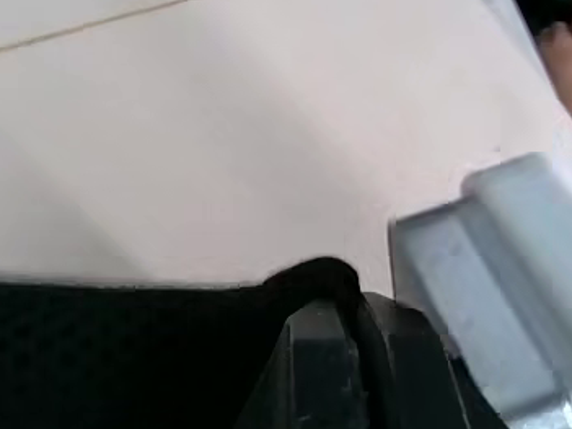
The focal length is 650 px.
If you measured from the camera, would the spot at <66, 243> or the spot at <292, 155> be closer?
The spot at <66, 243> sits closer.
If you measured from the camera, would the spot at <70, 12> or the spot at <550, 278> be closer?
The spot at <550, 278> sits closer.
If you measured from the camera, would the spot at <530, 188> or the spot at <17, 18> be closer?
The spot at <530, 188> sits closer.
